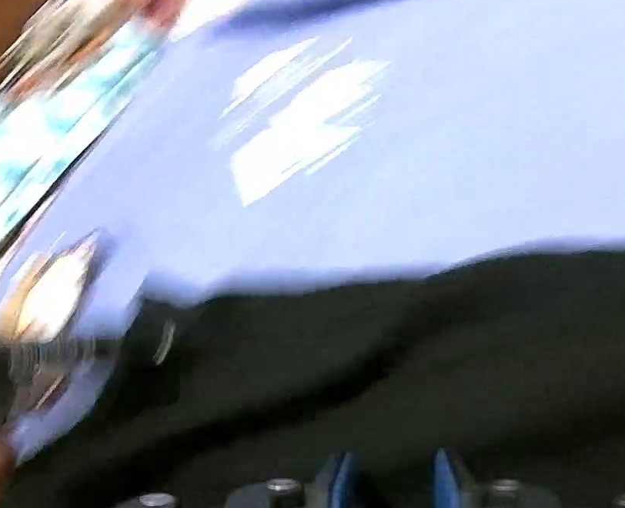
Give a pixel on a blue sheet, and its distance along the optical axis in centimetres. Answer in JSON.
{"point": [556, 100], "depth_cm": 28}

